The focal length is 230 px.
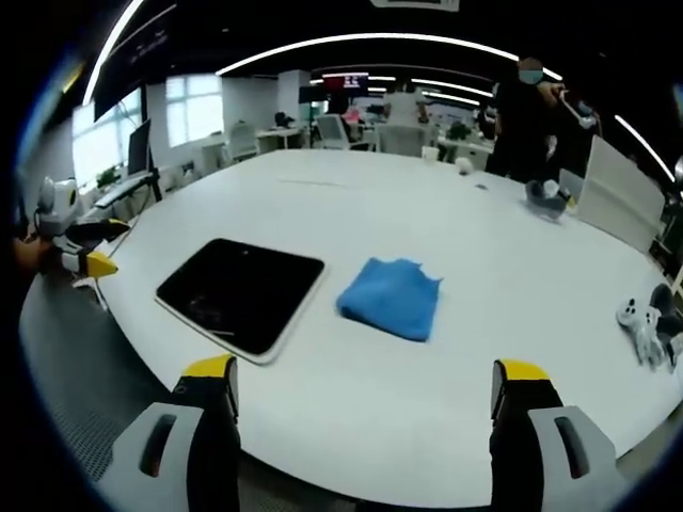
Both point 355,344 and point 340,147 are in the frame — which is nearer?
point 355,344

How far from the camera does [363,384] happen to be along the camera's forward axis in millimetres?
172

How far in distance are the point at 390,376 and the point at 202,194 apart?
0.740m

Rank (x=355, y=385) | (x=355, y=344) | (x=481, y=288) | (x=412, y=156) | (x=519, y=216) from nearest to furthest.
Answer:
1. (x=355, y=385)
2. (x=355, y=344)
3. (x=481, y=288)
4. (x=519, y=216)
5. (x=412, y=156)

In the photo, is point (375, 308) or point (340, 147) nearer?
point (375, 308)

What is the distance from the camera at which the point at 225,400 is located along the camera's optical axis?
0.067m

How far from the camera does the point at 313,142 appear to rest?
151.39 inches

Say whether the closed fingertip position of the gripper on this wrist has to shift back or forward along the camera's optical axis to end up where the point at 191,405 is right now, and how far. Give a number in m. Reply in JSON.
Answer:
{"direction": "back", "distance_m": 0.073}

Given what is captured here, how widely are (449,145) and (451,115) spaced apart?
6.460 ft

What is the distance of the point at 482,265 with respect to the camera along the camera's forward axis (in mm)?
312

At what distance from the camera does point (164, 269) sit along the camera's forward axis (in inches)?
11.05

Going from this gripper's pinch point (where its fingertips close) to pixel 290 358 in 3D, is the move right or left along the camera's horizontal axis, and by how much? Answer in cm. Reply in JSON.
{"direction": "left", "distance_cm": 7.0}

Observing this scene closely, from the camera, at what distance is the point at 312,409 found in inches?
5.94

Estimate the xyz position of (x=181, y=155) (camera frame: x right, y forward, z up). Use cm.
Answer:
(-370.4, 335.7, 226.6)

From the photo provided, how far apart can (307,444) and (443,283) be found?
0.242 m

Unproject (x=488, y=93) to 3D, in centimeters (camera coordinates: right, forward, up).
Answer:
(279.4, 309.2, 351.1)

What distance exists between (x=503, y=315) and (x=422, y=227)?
222 mm

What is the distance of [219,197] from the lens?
1.787 ft

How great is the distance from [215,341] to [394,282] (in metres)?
0.206

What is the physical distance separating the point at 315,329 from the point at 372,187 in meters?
0.459

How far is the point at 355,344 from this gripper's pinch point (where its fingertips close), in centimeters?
8.2

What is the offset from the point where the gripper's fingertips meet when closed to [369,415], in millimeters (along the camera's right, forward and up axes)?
(1, 20, -68)

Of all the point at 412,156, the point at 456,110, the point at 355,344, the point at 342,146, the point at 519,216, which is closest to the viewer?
the point at 355,344

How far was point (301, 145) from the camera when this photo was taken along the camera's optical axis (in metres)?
3.882

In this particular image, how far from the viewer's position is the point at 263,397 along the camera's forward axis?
0.154 meters

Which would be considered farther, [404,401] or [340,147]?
[340,147]

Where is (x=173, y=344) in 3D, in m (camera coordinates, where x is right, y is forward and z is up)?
(-0.204, 0.179, -0.094)
